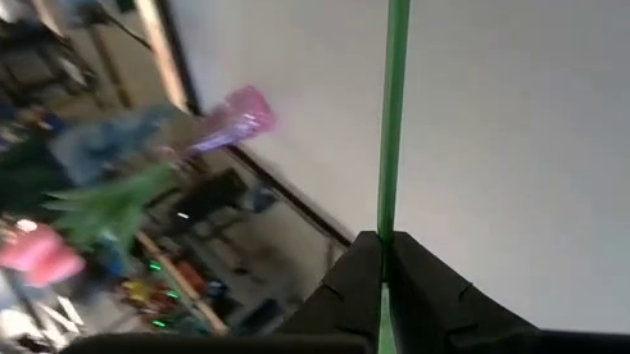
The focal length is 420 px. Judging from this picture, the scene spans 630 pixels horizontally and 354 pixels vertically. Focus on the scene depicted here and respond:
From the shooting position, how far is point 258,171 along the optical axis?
719mm

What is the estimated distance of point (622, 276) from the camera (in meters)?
0.30

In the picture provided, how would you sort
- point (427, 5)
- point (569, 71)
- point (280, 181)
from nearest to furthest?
1. point (569, 71)
2. point (427, 5)
3. point (280, 181)

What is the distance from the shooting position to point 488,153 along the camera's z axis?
13.21 inches

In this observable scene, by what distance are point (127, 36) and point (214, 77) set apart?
348.7 cm

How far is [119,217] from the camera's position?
480 millimetres

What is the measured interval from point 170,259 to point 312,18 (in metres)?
3.85

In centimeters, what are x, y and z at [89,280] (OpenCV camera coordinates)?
(-23.9, 11.0, 45.8)

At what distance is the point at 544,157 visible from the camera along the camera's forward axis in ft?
0.98

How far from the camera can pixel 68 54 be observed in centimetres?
524.1

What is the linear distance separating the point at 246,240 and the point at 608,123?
4.11m

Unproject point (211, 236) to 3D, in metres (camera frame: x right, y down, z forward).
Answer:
(-1.019, 0.592, 4.207)

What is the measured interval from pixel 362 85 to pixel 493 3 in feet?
0.53

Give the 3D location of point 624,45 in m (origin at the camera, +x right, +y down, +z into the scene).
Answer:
(0.175, -0.075, 0.221)

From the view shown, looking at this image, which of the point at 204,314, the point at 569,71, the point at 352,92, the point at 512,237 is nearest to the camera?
the point at 569,71

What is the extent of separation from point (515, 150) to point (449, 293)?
28.3cm

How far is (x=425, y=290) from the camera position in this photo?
0.07m

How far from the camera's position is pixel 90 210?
0.46m

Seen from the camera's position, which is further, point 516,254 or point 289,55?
point 289,55

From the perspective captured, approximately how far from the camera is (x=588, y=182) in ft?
0.92

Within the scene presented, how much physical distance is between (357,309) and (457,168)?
0.33 m

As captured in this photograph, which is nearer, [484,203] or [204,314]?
[484,203]

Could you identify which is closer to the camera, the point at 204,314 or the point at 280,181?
the point at 280,181
